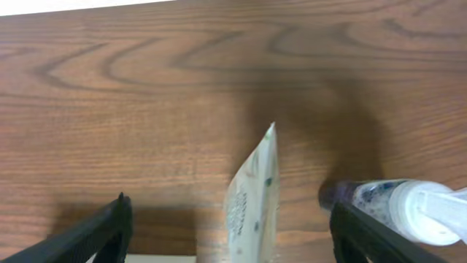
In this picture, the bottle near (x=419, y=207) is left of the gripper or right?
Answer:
I'd say right.
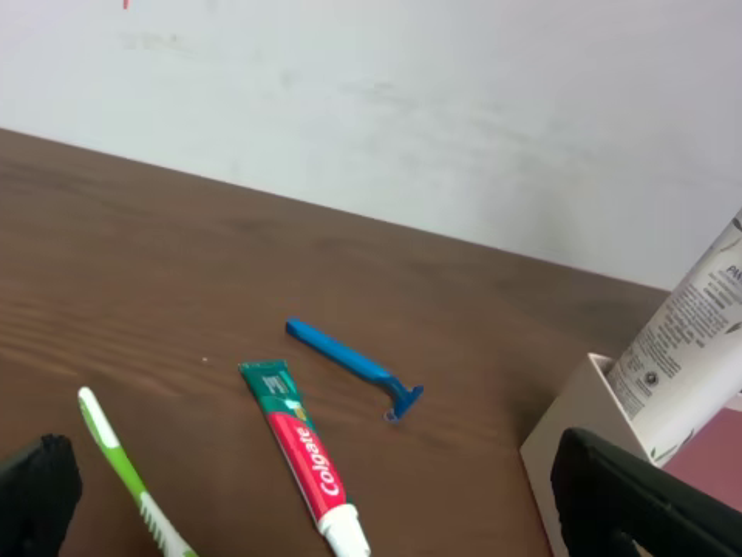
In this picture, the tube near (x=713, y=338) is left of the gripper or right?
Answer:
I'd say right.
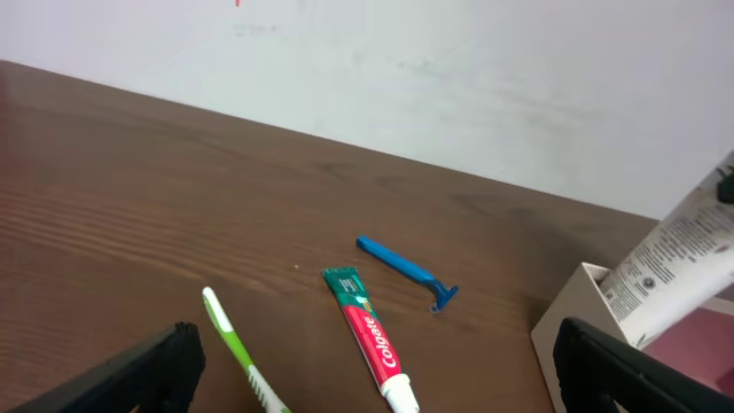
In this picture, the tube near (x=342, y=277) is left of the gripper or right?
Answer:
I'd say left.
